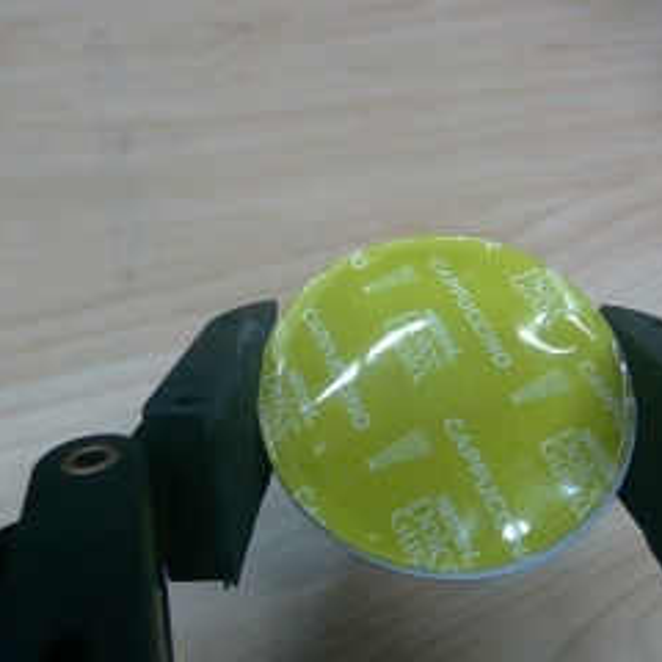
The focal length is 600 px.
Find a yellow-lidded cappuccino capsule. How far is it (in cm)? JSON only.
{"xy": [448, 417], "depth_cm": 7.1}
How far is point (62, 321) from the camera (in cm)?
17.4
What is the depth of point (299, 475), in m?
0.070
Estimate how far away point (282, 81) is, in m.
0.248
